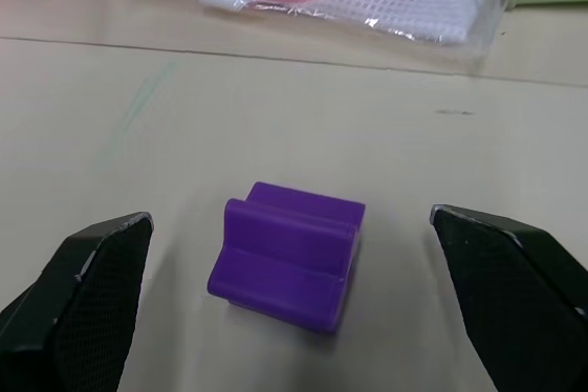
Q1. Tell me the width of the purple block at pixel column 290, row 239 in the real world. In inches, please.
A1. roughly 1.2 inches

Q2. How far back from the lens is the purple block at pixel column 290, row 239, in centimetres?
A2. Its depth is about 9.3 centimetres.

